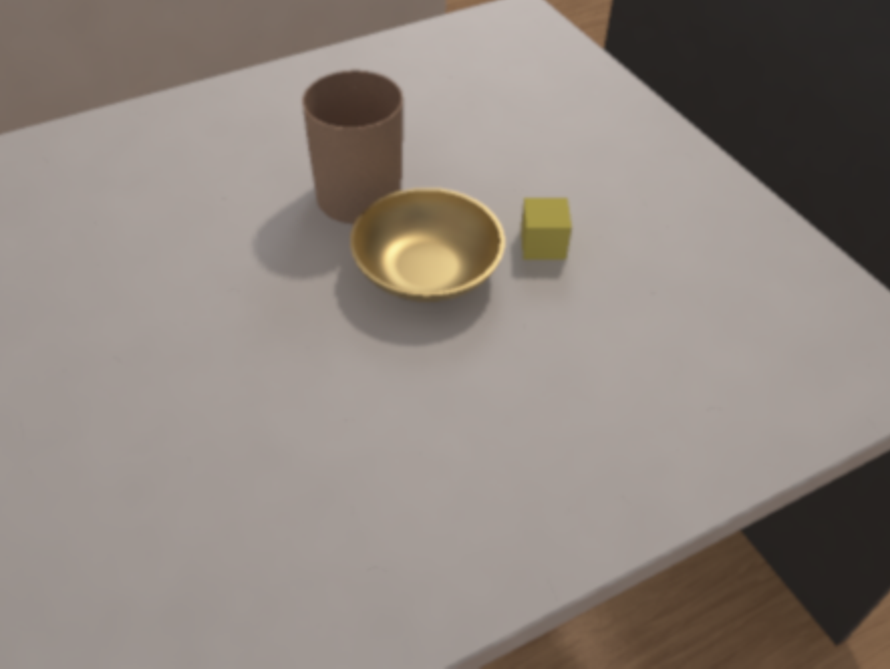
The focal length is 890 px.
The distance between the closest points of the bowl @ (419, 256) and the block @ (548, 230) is 0.8 inches.
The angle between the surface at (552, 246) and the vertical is 0 deg.
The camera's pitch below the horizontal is 50 deg.
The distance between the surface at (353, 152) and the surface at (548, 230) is 7.5 inches.
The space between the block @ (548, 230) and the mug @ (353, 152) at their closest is 4.8 inches.
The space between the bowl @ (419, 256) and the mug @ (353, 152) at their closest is 0.4 inches.
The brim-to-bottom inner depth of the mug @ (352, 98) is 4.2 inches.
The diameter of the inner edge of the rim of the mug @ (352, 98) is 3.5 inches.
